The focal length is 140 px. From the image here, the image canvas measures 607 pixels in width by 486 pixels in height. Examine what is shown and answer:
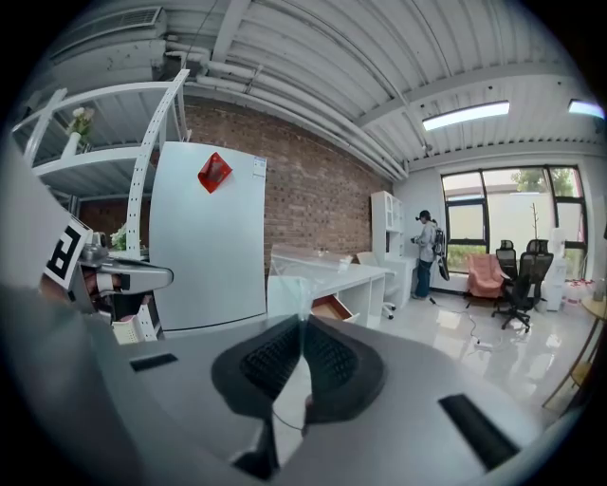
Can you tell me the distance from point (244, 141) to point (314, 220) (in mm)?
1143

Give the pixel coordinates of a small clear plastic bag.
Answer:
[287, 293]

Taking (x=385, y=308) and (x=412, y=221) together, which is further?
(x=412, y=221)

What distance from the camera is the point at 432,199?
8.081 ft

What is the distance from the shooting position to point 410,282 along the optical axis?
6.884ft

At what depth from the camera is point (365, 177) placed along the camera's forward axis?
239.9cm

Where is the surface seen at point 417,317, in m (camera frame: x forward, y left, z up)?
(1.625, -1.624, -1.057)

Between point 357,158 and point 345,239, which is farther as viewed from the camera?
point 357,158

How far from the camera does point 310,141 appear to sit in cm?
163.5

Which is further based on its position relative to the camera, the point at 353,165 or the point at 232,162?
the point at 353,165

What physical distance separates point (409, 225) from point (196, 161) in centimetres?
376.9

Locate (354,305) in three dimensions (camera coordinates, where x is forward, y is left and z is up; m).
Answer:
(1.576, -0.572, -0.718)

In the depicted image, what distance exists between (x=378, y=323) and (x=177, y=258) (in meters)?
2.118

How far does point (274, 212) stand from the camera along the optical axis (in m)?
1.380

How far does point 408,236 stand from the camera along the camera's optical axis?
114.57 inches

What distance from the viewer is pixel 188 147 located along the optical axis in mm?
451

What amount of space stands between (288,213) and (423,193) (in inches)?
126.28

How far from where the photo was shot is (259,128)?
4.038 feet
